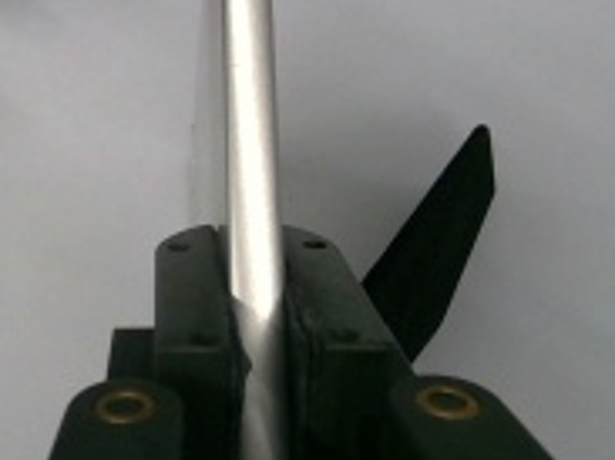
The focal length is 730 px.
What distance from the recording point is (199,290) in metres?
0.089

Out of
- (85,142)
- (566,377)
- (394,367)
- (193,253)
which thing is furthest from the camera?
(85,142)

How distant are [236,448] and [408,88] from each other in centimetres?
19.0

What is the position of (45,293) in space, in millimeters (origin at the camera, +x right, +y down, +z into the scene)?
(-91, 22, 243)

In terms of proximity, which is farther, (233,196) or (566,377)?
(566,377)

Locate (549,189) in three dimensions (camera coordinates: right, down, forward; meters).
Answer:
(0.073, -0.012, 0.241)

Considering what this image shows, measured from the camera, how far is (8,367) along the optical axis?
23.8cm

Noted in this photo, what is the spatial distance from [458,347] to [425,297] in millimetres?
18

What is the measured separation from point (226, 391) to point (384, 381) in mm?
16

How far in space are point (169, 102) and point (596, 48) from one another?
13.9 cm

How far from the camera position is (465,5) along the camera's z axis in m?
0.257

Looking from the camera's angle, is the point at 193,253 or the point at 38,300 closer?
the point at 193,253

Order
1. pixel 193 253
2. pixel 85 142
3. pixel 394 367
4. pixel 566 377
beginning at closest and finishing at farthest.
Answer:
pixel 394 367, pixel 193 253, pixel 566 377, pixel 85 142

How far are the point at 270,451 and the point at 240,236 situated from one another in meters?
0.025

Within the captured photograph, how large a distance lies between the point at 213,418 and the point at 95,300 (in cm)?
17.7

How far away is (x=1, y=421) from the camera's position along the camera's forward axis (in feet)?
0.768

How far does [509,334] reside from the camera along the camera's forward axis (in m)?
0.233

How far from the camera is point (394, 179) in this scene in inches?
9.65

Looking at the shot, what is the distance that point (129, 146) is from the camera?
25.4 centimetres

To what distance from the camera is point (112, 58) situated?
26.2 centimetres

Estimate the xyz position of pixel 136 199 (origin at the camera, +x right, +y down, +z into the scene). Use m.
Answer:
(-0.060, -0.011, 0.249)

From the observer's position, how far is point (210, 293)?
89 mm

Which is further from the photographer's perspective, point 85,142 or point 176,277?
point 85,142
